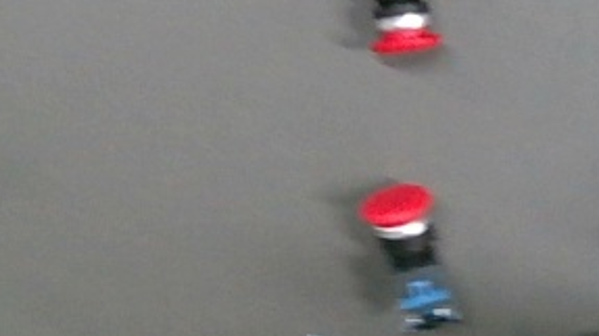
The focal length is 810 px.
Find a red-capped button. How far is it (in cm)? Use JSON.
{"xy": [399, 205], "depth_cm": 44.1}
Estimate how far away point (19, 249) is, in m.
0.480
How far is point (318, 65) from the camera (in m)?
0.452
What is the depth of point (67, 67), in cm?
45.4
